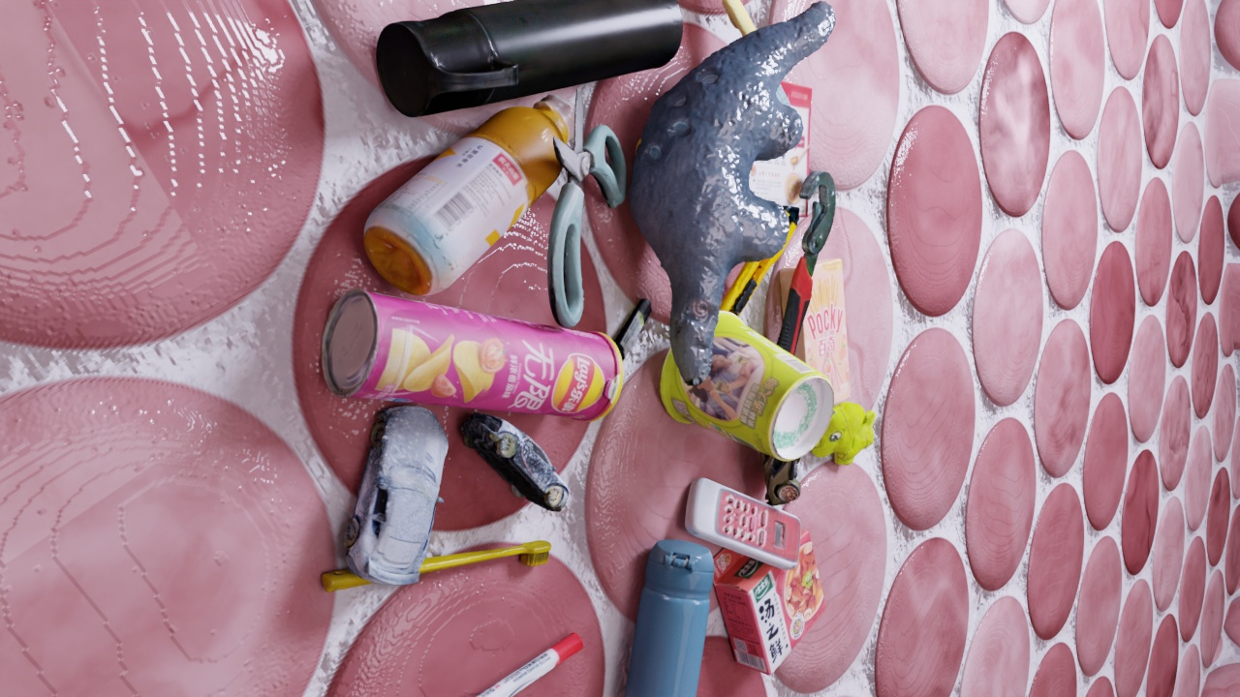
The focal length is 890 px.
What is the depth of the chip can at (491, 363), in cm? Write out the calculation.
Edges: (322, 340), (622, 373)
Actual size across the line of sight ≈ 21.1 cm
Size in pixels = √((622 − 322)² + (373 − 340)²) = 302 px
Distance from the camera = focal length × actual size / size in pixels = 890 × 21.1 / 302 = 62.2 cm
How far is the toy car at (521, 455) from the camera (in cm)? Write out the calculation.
Edges: (468, 414), (565, 506)
Actual size across the line of sight ≈ 9.9 cm
Size in pixels = √((565 − 468)² + (506 − 414)²) = 134 px
Distance from the camera = focal length × actual size / size in pixels = 890 × 9.9 / 134 = 65.8 cm
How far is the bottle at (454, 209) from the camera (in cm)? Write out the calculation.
Edges: (380, 275), (570, 107)
Actual size across the line of sight ≈ 17.5 cm
Size in pixels = √((570 − 380)² + (275 − 107)²) = 254 px
Distance from the camera = focal length × actual size / size in pixels = 890 × 17.5 / 254 = 61.3 cm
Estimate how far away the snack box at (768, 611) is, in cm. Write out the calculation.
Edges: (807, 531), (766, 674)
Actual size across the line of sight ≈ 15.1 cm
Size in pixels = √((807 − 766)² + (674 − 531)²) = 149 px
Distance from the camera = focal length × actual size / size in pixels = 890 × 15.1 / 149 = 90.2 cm
